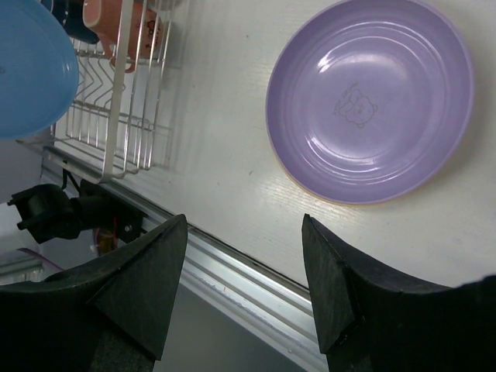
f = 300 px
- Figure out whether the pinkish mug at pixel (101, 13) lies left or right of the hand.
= left
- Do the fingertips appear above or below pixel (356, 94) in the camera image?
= below
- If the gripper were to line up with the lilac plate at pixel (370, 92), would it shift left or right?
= right
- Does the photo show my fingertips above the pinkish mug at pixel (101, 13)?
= no
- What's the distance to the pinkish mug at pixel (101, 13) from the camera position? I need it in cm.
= 38.1
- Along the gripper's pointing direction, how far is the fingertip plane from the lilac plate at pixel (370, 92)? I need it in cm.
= 18.0
